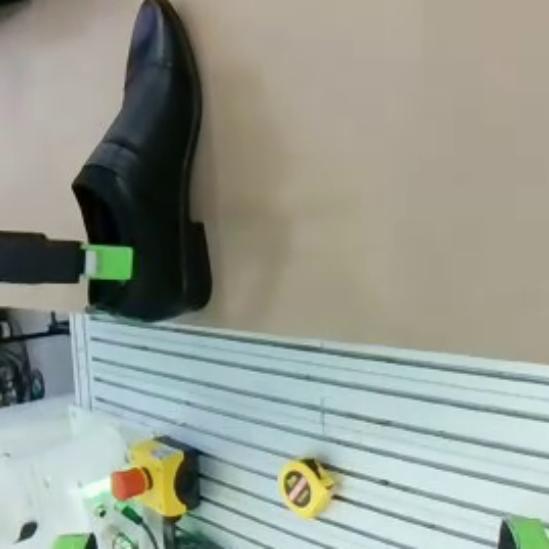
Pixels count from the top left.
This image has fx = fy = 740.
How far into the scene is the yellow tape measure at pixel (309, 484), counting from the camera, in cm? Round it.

74 cm

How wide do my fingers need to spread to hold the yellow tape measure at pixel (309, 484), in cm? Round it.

6 cm

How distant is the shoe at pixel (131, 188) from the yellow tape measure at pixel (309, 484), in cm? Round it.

35 cm

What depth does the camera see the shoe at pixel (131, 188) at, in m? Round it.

0.56 m

